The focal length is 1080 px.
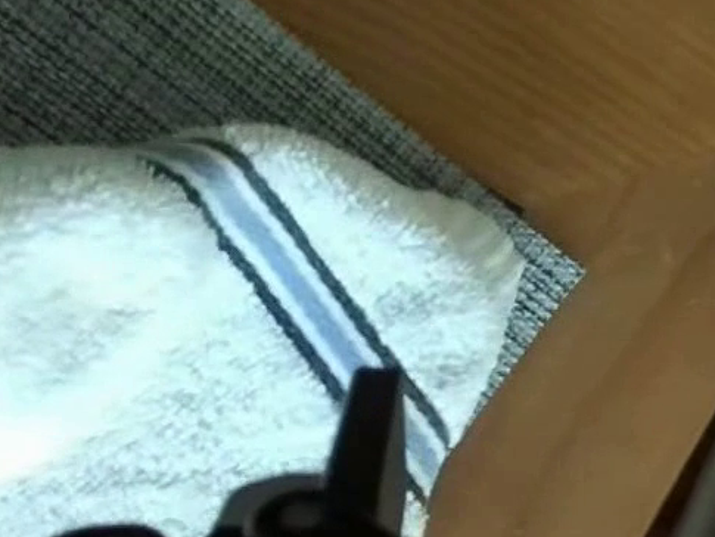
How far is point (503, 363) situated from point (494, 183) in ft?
0.152

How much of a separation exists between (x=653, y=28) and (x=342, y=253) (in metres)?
0.101

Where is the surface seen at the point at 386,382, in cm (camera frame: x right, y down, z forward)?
(0.4, 1.6, 14.8)

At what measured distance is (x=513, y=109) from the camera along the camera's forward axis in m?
0.263

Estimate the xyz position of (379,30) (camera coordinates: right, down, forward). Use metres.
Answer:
(0.006, -0.056, 0.255)

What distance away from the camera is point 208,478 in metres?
0.254

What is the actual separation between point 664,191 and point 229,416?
12.2 cm

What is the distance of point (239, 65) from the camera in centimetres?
25.1

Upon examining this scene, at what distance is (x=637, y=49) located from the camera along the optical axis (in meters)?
0.264

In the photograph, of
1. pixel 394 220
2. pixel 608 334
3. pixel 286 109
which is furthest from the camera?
pixel 608 334

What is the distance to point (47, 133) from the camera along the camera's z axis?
0.246 metres

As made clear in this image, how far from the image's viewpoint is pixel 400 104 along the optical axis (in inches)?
10.19

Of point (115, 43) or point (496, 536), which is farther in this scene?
point (496, 536)

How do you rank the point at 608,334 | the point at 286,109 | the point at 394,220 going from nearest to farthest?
the point at 394,220 < the point at 286,109 < the point at 608,334

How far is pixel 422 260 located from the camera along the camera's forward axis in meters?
0.236

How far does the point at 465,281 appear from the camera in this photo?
240 mm

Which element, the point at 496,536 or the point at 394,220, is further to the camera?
the point at 496,536

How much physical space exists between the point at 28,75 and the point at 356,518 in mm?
161

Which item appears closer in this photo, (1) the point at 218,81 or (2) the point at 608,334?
(1) the point at 218,81

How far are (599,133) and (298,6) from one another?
80mm

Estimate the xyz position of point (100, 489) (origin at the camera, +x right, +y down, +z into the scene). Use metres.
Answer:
(-0.056, 0.049, 0.250)

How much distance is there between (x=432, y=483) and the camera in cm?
27.7

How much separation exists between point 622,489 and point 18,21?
187 millimetres
